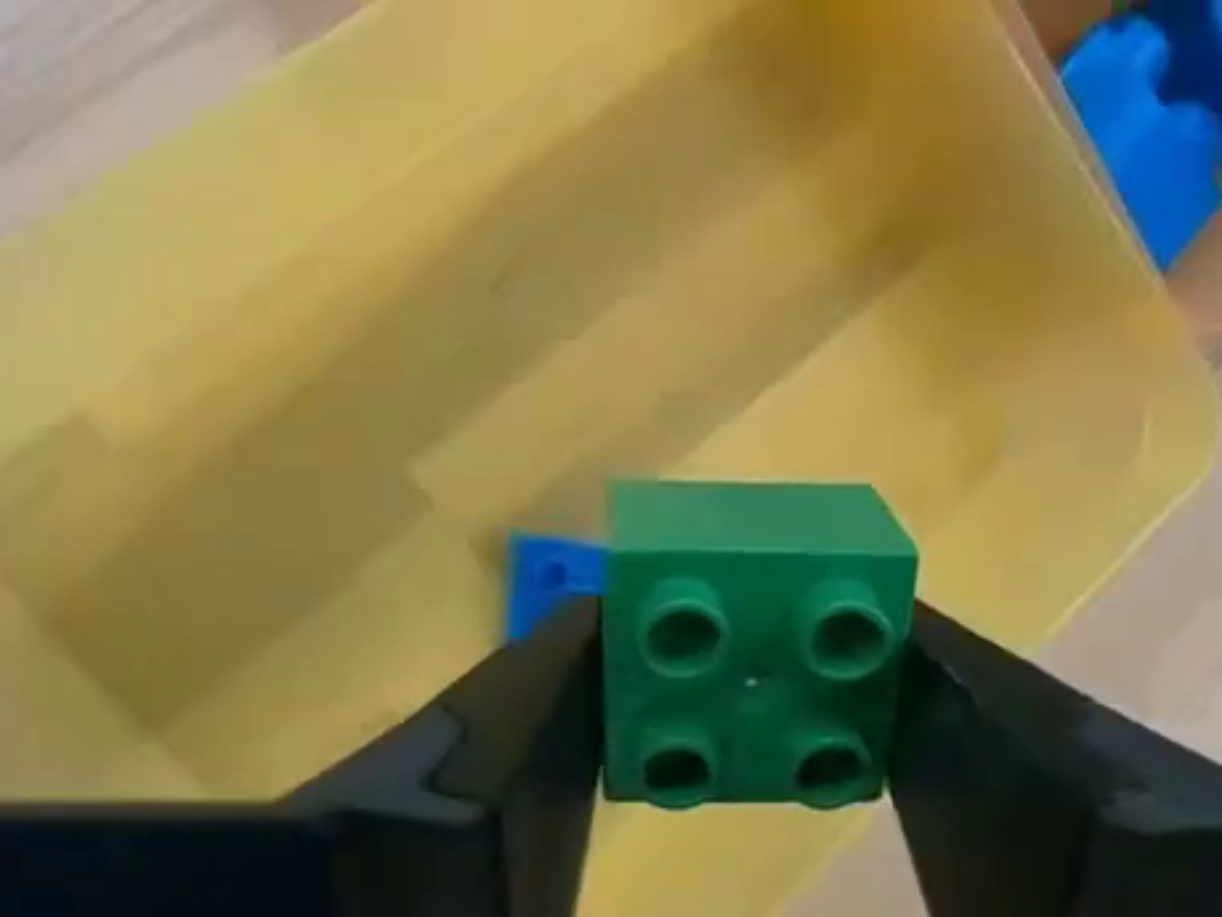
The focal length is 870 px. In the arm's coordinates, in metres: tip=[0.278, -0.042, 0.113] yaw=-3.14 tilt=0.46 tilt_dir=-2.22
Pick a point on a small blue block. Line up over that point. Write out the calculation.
Small blue block: at (556, 562)
Going straight down, the gripper lands at: (743, 636)
Gap right in the image ≈ -0.007 m
Gap up in the image ≈ 0.002 m
Image right, in the arm's axes = (cos(yaw), sin(yaw)) = (cos(-3.14), sin(-3.14)) = (-1.000, -0.002)
Image up, in the arm's axes = (-sin(yaw), cos(yaw)) = (0.002, -1.000)
Move = gap right × image right + gap up × image up = -0.007 × (-1.000, -0.002) + 0.002 × (0.002, -1.000) = (0.007, -0.002) m
Target = tip + move = (0.278, -0.042) + (0.007, -0.002) = (0.285, -0.044) m
Length of the move = √(0.007² + (-0.002)²) = 0.007 m
Lined up to begin with (within 0.02 m)? 0.007 < 0.02, so yes
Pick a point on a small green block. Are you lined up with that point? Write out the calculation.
Small green block: at (761, 572)
Going straight down, the gripper lands at: (743, 636)
Gap right in the image ≈ -0.007 m (measured in the arm's xy plane; from this camera angle, the point appears right of the landing spot)
Gap up in the image ≈ 0.010 m
Image right, in the arm's axes = (cos(yaw), sin(yaw)) = (cos(-3.14), sin(-3.14)) = (-1.000, -0.002)
Image up, in the arm's axes = (-sin(yaw), cos(yaw)) = (0.002, -1.000)
Move = gap right × image right + gap up × image up = -0.007 × (-1.000, -0.002) + 0.010 × (0.002, -1.000) = (0.007, -0.010) m
Target = tip + move = (0.278, -0.042) + (0.007, -0.010) = (0.285, -0.052) m
Length of the move = √(0.007² + (-0.010)²) = 0.012 m
Lined up (within 0.02 m)? 0.012 < 0.02, so yes
